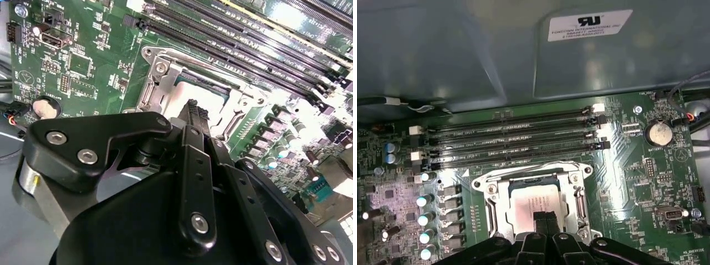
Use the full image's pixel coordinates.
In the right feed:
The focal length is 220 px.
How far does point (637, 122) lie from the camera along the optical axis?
0.636 feet

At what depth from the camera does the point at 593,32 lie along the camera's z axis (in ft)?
0.30

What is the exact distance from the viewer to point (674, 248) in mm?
184

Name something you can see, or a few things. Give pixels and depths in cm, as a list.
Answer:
- coin battery (658,133): 18.7 cm
- cpu (533,200): 17.7 cm

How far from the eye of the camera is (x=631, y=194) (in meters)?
0.19

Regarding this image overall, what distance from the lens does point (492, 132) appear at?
18.9 cm

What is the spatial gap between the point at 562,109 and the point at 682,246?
15.4 cm

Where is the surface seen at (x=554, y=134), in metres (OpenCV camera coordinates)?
(0.018, 0.002, 0.189)

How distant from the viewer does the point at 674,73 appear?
16.2cm

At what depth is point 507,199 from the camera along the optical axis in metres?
0.18

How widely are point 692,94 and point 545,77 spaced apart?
0.17m

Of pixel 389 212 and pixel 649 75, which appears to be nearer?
pixel 649 75

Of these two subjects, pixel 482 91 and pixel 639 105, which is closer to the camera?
pixel 482 91

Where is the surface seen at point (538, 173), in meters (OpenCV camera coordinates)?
(0.005, 0.034, 0.184)

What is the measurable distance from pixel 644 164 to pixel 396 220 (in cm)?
21.6

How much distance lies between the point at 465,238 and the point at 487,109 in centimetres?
11.0

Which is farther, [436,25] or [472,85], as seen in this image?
[472,85]

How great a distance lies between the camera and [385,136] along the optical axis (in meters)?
0.19
